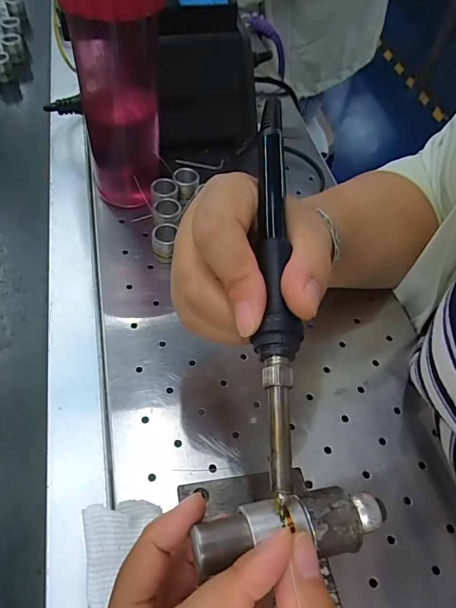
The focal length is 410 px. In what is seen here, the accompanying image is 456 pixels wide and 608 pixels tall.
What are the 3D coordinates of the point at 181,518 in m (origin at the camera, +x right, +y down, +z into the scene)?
(-0.019, 0.086, 0.149)

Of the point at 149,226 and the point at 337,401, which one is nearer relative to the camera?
the point at 337,401

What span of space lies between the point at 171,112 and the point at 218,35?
0.240ft

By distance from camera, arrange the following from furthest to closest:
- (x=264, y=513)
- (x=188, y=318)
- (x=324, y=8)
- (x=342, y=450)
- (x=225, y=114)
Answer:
1. (x=324, y=8)
2. (x=225, y=114)
3. (x=342, y=450)
4. (x=188, y=318)
5. (x=264, y=513)

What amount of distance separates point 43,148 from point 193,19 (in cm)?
22.2

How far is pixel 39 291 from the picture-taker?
0.33 metres

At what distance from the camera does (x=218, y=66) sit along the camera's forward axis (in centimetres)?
41.1

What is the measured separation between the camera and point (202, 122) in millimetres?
444

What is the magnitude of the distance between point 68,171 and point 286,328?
353mm

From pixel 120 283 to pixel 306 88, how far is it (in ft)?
2.50

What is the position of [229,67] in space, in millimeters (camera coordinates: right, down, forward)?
(-4, -213, 415)

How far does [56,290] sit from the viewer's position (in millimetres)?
320

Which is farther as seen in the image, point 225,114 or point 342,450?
point 225,114

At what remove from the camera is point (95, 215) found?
1.245 feet

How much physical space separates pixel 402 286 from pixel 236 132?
0.811ft

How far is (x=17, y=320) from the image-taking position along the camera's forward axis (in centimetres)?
30.5

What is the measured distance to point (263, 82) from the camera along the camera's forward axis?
0.57m

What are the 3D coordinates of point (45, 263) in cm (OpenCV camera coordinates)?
(-16.4, -3.2, 35.4)

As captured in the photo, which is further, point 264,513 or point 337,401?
point 337,401

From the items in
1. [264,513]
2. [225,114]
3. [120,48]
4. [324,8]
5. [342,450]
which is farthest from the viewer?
[324,8]

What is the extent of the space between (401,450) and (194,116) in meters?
0.36

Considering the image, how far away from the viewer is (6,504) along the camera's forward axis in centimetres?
22.2

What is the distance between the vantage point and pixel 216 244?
0.561 feet
